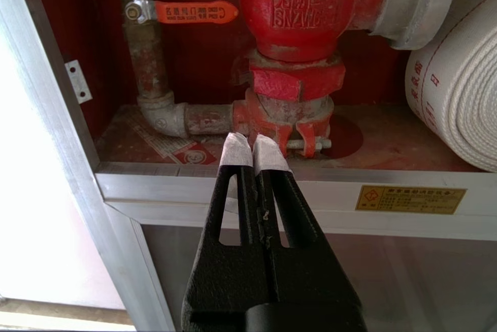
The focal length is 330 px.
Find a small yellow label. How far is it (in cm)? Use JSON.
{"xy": [409, 200], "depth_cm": 31.4}
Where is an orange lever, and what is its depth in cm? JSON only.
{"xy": [194, 11], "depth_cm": 27.5}
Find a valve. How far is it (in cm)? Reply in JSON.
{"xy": [298, 20], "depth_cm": 26.0}
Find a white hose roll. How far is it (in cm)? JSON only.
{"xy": [486, 90], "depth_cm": 27.9}
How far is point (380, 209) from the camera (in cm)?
32.6
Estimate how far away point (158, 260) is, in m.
0.434
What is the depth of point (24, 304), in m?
1.055
